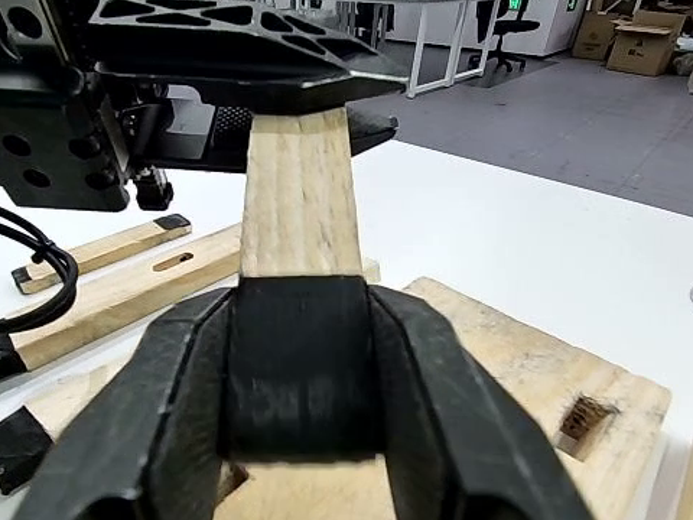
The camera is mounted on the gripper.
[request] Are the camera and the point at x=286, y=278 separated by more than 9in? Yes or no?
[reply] No.
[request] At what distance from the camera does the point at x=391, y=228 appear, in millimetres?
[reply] 389mm.
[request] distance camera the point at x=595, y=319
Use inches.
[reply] 11.9in.
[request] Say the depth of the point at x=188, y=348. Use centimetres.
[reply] 6.6cm.
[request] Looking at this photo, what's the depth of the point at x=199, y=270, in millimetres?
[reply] 289mm.
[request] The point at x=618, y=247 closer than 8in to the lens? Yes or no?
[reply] No.
